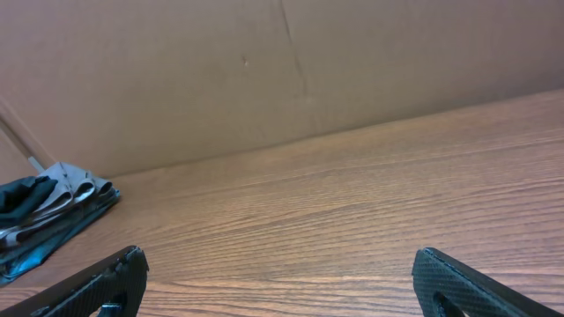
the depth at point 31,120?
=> 79.3 cm.
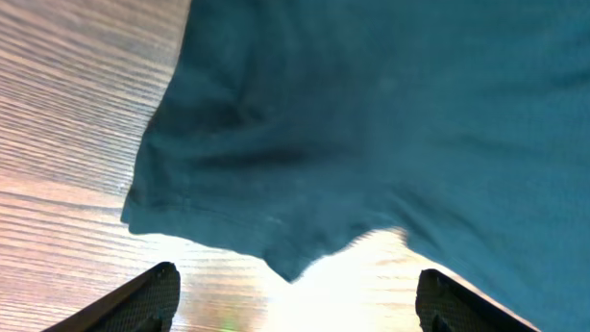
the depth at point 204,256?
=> 21.2 cm.
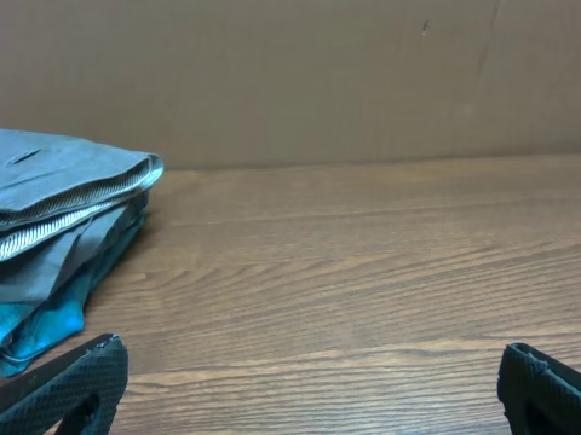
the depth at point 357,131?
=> 60.4 cm.
